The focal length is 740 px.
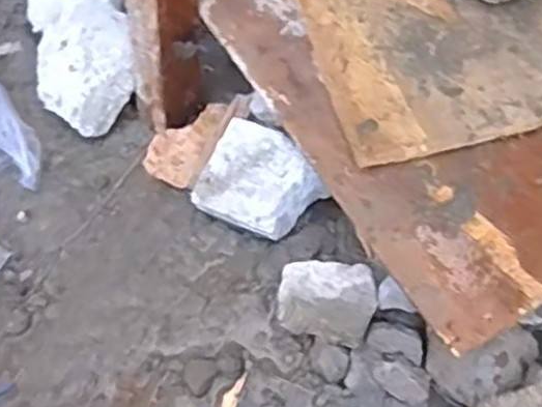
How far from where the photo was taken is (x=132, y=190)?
2.673ft

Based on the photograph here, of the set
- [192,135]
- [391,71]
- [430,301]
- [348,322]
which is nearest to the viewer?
[430,301]

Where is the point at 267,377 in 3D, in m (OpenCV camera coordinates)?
(-0.001, 0.154, 0.674)

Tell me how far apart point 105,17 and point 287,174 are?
1.042 feet

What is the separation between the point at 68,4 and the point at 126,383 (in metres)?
0.449

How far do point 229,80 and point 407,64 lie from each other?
0.830 feet

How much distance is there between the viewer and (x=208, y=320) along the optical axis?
71.7 centimetres

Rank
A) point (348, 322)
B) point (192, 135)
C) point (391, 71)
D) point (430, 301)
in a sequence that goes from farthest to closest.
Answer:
point (192, 135)
point (391, 71)
point (348, 322)
point (430, 301)

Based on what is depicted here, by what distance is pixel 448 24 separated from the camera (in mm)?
743

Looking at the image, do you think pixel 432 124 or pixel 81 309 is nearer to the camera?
pixel 432 124

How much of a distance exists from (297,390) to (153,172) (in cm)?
29.0

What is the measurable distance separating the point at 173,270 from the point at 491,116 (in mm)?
346

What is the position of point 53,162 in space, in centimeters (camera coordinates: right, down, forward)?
(-23.9, -4.8, 85.8)

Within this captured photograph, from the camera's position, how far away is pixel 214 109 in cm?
81.6

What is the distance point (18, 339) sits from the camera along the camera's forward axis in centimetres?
75.9

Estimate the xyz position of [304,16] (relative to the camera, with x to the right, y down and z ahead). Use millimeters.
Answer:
(36, -198, 772)

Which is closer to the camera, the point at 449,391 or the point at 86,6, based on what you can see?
the point at 449,391

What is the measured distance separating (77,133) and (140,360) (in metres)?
0.292

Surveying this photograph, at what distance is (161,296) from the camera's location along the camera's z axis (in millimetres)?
741

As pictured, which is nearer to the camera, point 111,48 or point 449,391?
point 449,391

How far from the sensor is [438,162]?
2.164 feet

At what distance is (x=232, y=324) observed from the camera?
709mm

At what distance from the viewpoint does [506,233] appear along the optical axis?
0.611m
